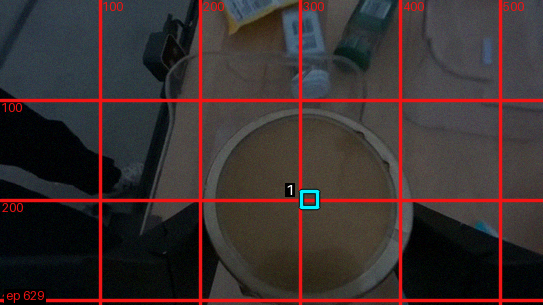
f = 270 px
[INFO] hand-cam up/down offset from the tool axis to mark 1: 1.6 centimetres up
